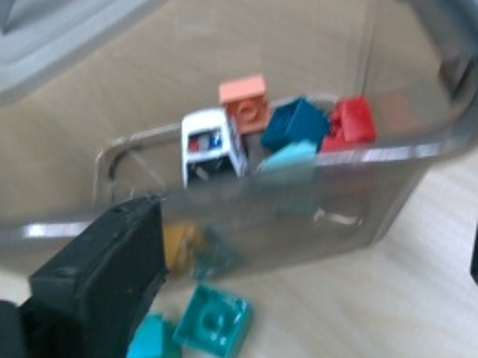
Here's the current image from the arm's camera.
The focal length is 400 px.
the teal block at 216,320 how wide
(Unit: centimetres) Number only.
3.4
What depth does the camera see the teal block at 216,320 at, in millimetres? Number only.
219
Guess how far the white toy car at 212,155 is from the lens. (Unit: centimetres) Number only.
23.9
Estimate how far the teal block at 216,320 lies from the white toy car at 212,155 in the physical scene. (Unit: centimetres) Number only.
9.5
